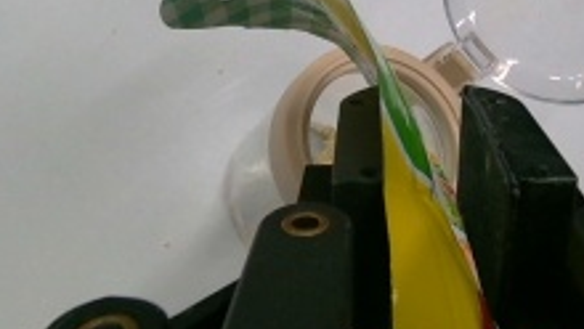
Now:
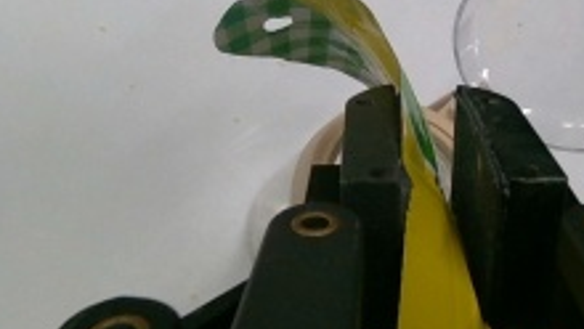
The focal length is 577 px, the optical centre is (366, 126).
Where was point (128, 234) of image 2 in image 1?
[102, 179]
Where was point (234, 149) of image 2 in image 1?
[217, 102]
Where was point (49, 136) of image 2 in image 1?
[25, 74]
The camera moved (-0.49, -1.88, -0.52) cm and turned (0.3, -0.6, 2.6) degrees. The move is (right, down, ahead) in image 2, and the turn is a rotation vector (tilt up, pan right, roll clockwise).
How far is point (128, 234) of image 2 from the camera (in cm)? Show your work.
Match in image 1: (102, 179)
Lens distortion: small
Without the rotation = (102, 179) rotated by (-0.3, 0.6, -2.6) degrees = (112, 194)
Shift in y = 194 − 234 = -40 px
Pixels from centre = 194 − 126 = 68 px
Depth = (focal length × move down − pixels from centre × move ahead) ÷ shift = (577 × (-1.88) − 68 × (-0.52)) ÷ (-40) = (-1084.76 − (-35.36)) ÷ (-40) = -1049.4 ÷ (-40) = 26.2 cm
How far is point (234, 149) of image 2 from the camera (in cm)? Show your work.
Match in image 1: (217, 102)
Lens distortion: small
Without the rotation = (217, 102) rotated by (-0.3, 0.6, -2.6) degrees = (223, 112)
Shift in y = 112 − 149 = -37 px
Pixels from centre = 112 − 126 = -14 px
Depth = (focal length × move down − pixels from centre × move ahead) ÷ shift = (577 × (-1.88) − (-14) × (-0.52)) ÷ (-37) = (-1084.76 − 7.28) ÷ (-37) = -1092.04 ÷ (-37) = 29.5 cm
